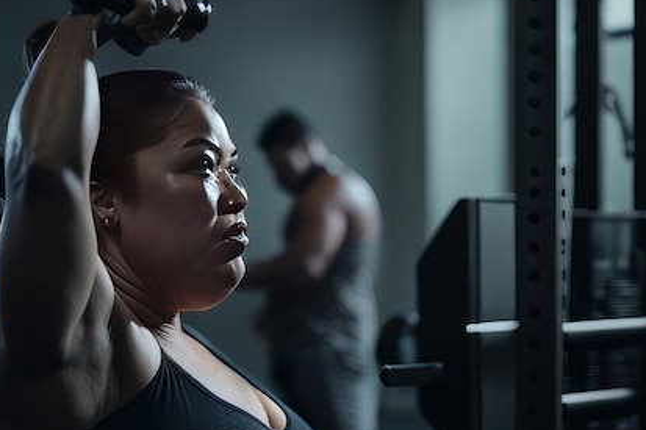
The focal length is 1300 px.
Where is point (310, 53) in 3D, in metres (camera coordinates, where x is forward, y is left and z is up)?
(7.61, 0.07, 0.94)

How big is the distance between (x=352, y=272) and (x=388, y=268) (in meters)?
3.64

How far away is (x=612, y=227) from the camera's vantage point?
2.18 m

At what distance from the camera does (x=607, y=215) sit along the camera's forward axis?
2.15 metres

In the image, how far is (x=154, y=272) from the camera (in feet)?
4.56

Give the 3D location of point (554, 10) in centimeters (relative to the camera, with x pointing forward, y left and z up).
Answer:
(168, -30, 27)

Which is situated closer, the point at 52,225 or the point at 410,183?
the point at 52,225

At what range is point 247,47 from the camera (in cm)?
741

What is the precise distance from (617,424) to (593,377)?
136 mm

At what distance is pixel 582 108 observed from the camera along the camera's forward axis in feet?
9.60

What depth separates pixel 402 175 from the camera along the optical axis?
780 cm

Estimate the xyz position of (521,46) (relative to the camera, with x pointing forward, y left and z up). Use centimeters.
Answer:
(171, -26, 22)

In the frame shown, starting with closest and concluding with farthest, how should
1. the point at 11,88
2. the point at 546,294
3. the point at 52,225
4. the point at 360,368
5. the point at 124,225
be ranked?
the point at 52,225
the point at 124,225
the point at 546,294
the point at 360,368
the point at 11,88

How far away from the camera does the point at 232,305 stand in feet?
24.1

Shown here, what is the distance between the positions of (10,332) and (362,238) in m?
3.09

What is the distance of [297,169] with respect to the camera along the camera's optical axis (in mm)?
4416

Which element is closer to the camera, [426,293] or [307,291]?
[426,293]

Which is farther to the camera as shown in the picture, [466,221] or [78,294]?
[466,221]

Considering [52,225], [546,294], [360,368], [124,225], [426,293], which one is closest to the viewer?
[52,225]

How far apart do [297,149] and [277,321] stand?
618 mm

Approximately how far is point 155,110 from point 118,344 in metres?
0.27

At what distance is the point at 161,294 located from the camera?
4.61ft

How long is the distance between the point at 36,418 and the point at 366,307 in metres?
3.05
